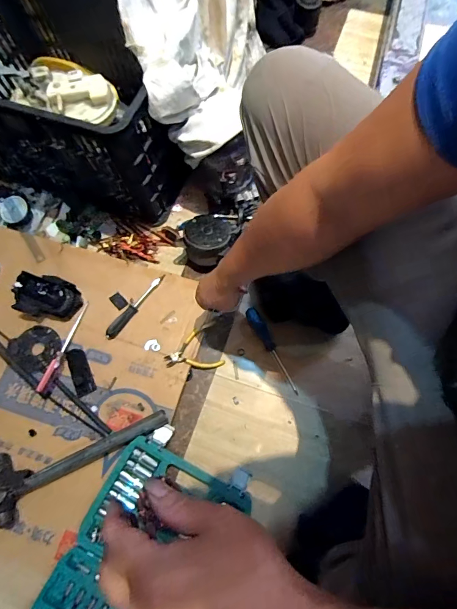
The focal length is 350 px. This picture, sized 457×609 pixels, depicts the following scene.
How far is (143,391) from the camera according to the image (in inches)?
27.94

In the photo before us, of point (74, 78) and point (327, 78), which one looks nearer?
point (327, 78)

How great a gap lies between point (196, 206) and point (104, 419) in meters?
0.52

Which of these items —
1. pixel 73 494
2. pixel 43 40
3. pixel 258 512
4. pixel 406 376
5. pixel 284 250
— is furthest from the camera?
pixel 43 40

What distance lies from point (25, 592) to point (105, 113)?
84.9 cm

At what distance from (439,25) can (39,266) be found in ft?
4.42

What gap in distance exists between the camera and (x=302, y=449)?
65.1 cm

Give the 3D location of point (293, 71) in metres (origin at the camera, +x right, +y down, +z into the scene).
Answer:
(0.074, -0.258, 0.389)

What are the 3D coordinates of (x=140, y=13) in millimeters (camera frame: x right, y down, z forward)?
(-167, -565, 705)

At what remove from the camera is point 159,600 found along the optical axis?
192mm

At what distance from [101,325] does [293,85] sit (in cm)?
57.9

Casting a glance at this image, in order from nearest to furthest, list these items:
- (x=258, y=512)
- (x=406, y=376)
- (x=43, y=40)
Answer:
(x=406, y=376) < (x=258, y=512) < (x=43, y=40)

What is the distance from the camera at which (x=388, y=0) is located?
111.4 cm

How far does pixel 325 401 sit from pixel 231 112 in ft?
1.96

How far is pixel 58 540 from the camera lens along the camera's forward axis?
638mm

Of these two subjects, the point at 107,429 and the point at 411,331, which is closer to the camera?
the point at 411,331

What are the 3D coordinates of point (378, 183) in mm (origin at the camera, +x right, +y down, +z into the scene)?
(119, -95, 270)

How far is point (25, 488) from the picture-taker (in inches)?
25.49

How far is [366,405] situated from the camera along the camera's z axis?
0.66 m

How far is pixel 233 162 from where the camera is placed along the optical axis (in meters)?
0.74

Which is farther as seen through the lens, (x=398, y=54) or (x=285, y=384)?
(x=398, y=54)

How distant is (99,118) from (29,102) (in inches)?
6.50

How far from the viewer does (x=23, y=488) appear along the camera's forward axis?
0.65 metres
